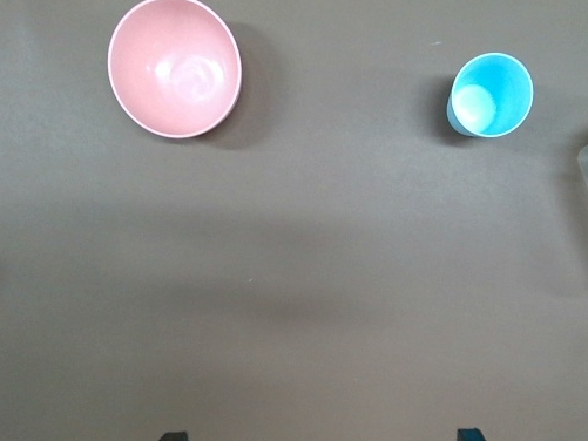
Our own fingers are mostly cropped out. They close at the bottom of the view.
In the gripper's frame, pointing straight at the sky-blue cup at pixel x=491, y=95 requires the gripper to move up.
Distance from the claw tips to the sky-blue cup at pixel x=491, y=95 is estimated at 0.45 m.
